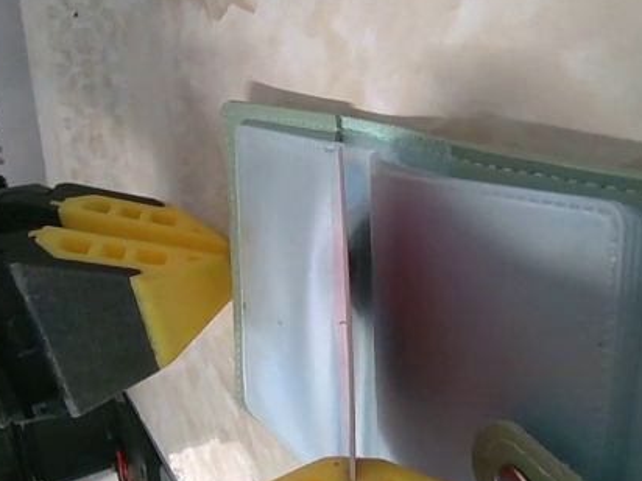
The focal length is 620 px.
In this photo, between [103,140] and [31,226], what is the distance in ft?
0.606

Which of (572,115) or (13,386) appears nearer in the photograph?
(572,115)

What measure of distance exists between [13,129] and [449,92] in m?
0.673

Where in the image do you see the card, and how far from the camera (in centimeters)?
[338, 335], 14.9 centimeters

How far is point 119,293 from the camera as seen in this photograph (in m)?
0.190

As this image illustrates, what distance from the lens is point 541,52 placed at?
95mm

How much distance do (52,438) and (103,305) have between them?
32.2cm

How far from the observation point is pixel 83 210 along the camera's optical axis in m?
0.219

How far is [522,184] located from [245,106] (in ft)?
0.335

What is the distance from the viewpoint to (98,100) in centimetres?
38.3

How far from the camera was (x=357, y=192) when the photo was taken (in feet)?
0.452

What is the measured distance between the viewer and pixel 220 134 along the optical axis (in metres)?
0.219

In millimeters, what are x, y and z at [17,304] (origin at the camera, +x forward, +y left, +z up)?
(188, 91, -19)

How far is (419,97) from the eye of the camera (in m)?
0.123

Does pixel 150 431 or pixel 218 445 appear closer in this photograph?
pixel 218 445

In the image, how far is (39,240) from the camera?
0.195 m

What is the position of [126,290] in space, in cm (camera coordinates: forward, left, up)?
(19.0, 5.9, -1.5)

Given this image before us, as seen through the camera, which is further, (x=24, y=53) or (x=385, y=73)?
(x=24, y=53)

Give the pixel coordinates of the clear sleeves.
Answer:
(493,266)
